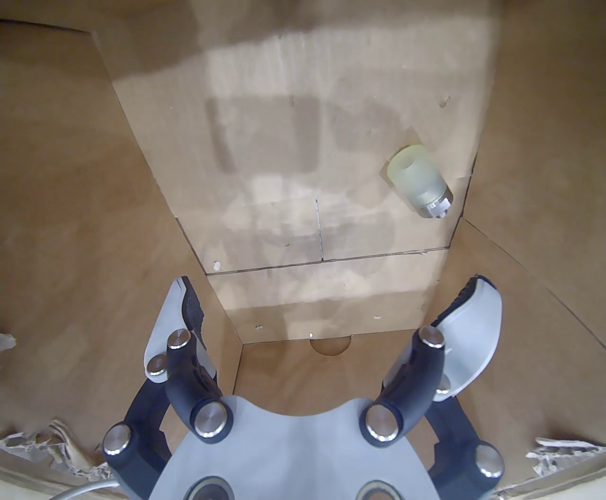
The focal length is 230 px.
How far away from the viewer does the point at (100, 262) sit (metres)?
0.115 metres or so.
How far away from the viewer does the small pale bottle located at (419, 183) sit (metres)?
0.144 metres or so.
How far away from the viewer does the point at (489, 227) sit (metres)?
0.144 metres or so.
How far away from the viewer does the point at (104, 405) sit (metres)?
0.106 metres or so.
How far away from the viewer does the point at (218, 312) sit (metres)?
0.239 metres or so.
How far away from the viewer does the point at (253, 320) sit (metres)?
0.258 metres or so.
